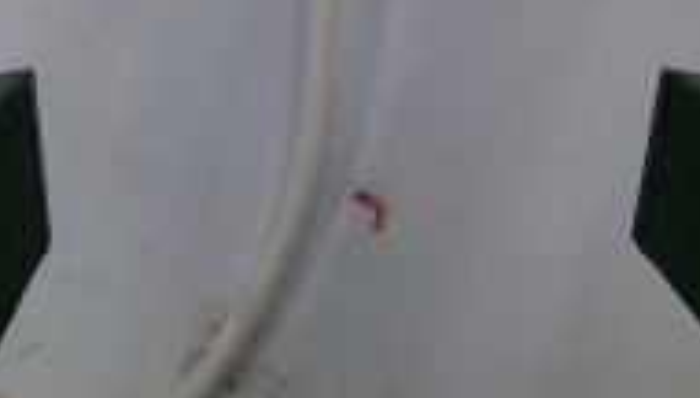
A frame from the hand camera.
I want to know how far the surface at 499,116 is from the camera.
19.4 centimetres
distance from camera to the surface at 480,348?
19.9 centimetres
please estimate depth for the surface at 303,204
19.5 centimetres
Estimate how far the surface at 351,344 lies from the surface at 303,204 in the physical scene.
3.6 centimetres
